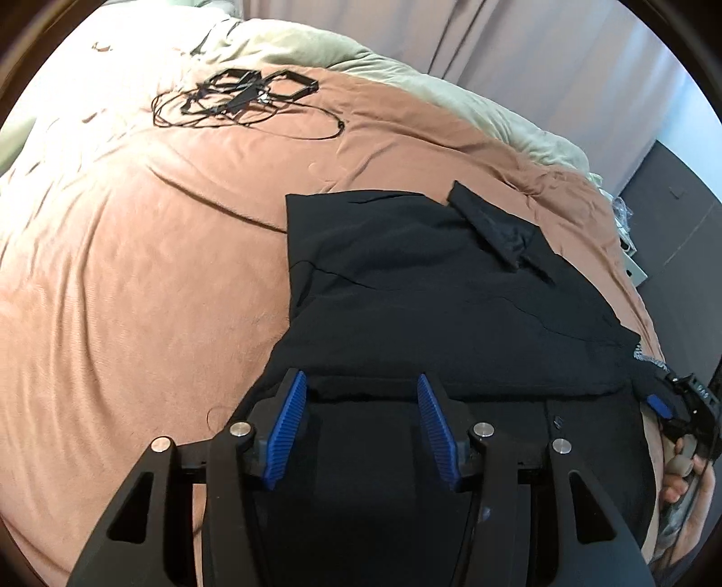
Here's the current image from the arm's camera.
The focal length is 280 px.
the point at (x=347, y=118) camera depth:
42.2 centimeters
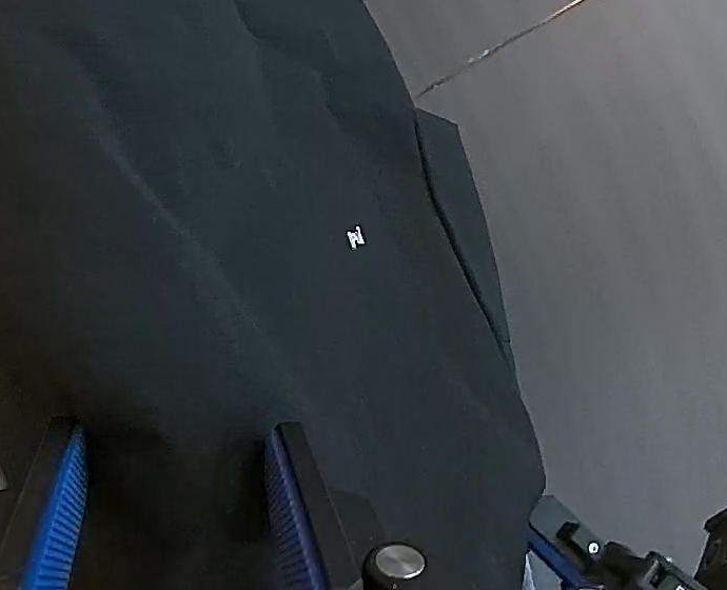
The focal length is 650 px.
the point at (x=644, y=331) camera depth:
107.7 centimeters
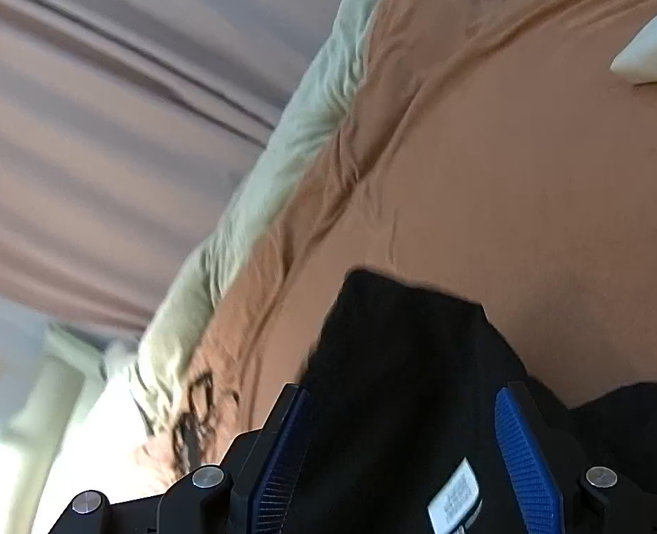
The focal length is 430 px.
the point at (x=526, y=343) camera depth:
22.2 centimeters
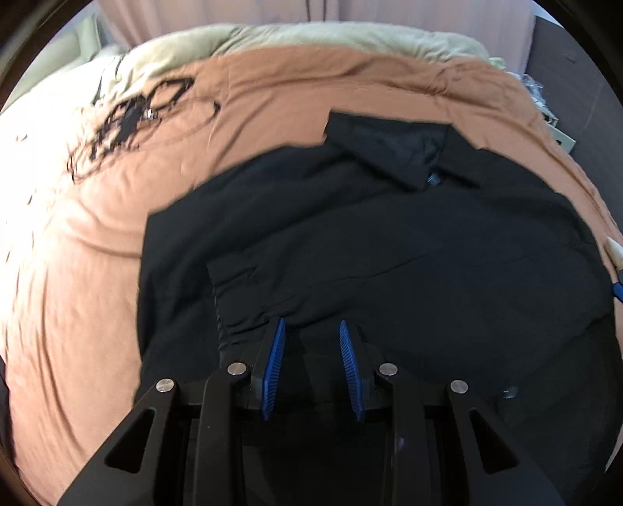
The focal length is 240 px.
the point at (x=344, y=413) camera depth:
10.7 centimeters
